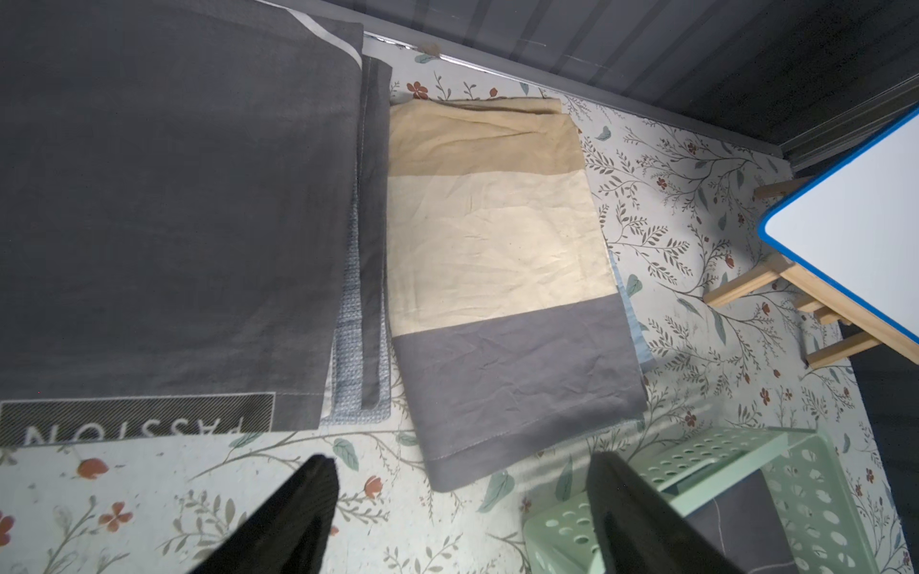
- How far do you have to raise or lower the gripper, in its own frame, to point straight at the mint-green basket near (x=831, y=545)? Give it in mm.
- Move the gripper 217mm down.
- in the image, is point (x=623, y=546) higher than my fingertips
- No.
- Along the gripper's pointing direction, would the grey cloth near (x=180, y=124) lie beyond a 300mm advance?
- No.
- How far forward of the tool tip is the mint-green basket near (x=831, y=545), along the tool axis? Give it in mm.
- That'd be 86mm.
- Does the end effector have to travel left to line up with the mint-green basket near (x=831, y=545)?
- No.
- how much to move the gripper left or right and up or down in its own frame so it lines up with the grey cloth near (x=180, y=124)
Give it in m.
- It's 0.167m left and 0.082m up in the gripper's frame.
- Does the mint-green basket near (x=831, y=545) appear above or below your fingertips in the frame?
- In the frame, the mint-green basket near (x=831, y=545) is below the fingertips.
